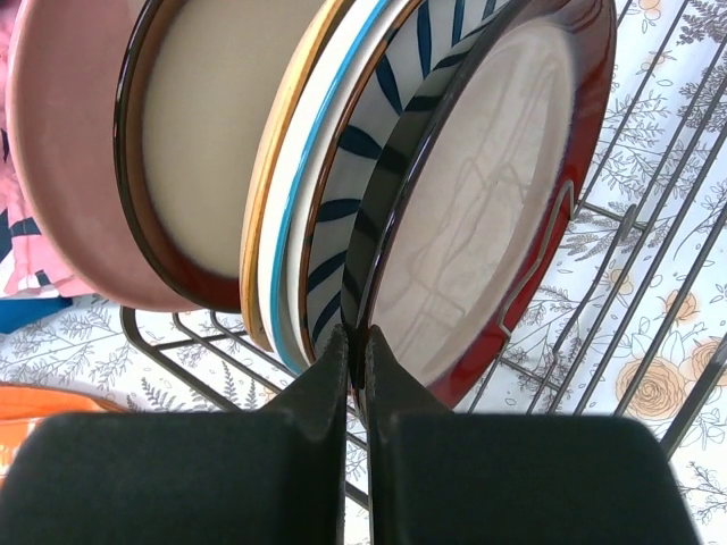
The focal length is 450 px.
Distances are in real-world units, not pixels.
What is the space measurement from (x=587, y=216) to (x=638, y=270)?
0.047 meters

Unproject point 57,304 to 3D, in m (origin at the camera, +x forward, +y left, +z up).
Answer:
(0.362, 0.251, -0.022)

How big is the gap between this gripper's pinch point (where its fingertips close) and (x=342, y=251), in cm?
3.8

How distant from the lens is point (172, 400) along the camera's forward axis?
345mm

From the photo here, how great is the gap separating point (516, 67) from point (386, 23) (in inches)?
2.67

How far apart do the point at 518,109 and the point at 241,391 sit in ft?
0.871

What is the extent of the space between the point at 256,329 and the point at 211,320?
189 mm

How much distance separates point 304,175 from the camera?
0.128 metres

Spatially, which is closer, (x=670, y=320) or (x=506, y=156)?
(x=506, y=156)

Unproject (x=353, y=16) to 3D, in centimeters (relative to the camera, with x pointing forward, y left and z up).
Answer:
(12.3, 0.3, 7.2)

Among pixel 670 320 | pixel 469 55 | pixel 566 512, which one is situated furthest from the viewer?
pixel 670 320

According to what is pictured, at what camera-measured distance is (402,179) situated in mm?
117

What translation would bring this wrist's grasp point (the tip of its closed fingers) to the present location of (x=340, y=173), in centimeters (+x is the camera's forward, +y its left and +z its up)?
(0.0, 0.7, 5.4)

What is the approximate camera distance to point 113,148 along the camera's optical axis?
0.528 feet

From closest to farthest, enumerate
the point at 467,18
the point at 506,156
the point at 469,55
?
1. the point at 469,55
2. the point at 467,18
3. the point at 506,156

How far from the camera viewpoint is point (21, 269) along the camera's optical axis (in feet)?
0.975

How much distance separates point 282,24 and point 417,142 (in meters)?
0.114

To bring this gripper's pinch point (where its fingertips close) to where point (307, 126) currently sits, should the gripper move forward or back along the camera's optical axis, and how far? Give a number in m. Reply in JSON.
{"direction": "back", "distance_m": 0.026}

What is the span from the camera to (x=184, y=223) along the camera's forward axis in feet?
0.662

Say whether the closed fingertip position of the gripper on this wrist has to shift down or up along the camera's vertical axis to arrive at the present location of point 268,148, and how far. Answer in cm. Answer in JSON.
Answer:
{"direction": "up", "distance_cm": 5.7}

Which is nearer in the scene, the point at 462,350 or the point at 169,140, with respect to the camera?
the point at 169,140

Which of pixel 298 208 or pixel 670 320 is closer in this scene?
pixel 298 208

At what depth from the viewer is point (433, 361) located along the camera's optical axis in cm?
23.9

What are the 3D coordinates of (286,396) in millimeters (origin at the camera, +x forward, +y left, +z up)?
(88, 15, -23)

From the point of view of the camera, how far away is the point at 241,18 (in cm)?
17.6

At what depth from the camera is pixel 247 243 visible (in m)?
0.144

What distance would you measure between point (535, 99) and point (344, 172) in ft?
0.319
